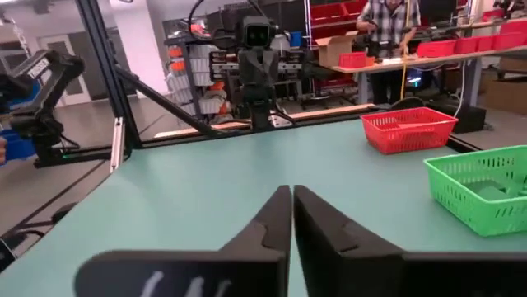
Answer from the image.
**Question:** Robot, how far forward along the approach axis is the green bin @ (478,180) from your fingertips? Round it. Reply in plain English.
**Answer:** In the gripper's forward direction, the gap from the tips to the green bin @ (478,180) measures 24 centimetres.

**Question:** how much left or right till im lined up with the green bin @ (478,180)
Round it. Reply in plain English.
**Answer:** The left-right offset of the green bin @ (478,180) with respect to the end effector is 29 centimetres to the right.

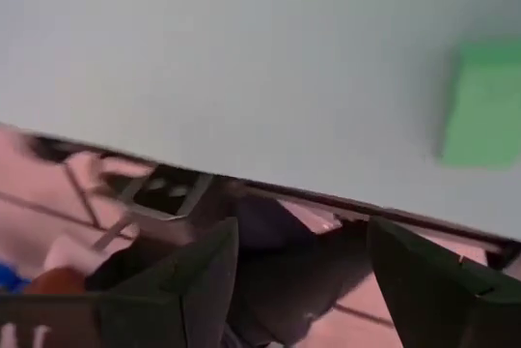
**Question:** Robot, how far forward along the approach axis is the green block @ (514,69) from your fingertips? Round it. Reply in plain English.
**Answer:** In the gripper's forward direction, the gap from the tips to the green block @ (514,69) measures 3 centimetres.

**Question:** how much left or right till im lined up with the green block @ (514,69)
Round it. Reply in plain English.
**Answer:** The left-right offset of the green block @ (514,69) with respect to the end effector is 8 centimetres to the right.

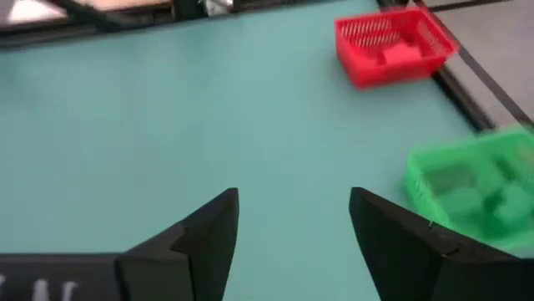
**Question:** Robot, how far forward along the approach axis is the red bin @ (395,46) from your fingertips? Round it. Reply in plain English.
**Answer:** In the gripper's forward direction, the gap from the tips to the red bin @ (395,46) measures 34 centimetres.

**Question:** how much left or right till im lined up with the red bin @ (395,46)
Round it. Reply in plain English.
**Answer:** The left-right offset of the red bin @ (395,46) with respect to the end effector is 18 centimetres to the right.

